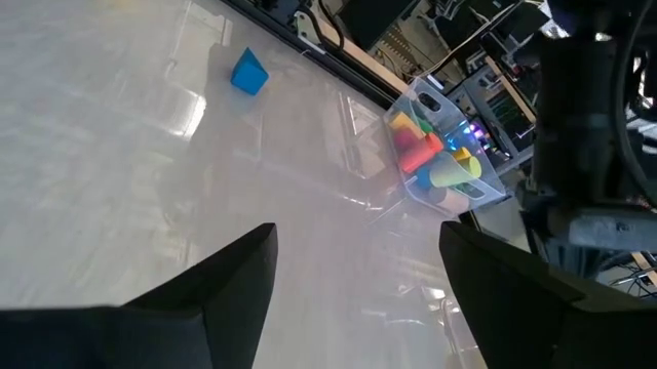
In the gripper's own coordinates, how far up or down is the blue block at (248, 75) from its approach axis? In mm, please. 40 mm up
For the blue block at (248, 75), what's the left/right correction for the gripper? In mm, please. 90 mm to the left
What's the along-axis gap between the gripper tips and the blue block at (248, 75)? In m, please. 0.258 m
